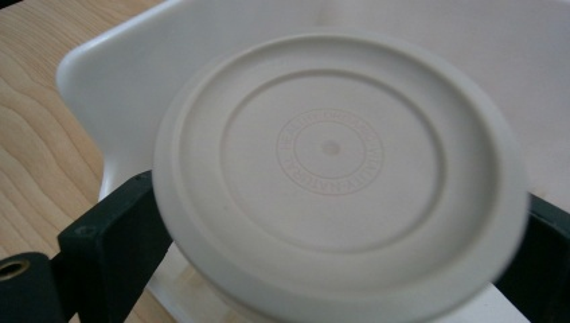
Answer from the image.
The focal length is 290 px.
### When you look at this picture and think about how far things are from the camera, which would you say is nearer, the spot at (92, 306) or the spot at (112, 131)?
the spot at (92, 306)

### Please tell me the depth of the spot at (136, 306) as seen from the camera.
5.1 inches

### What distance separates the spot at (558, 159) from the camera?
4.7 inches

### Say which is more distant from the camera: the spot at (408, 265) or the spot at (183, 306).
the spot at (183, 306)

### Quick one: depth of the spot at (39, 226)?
5.9 inches

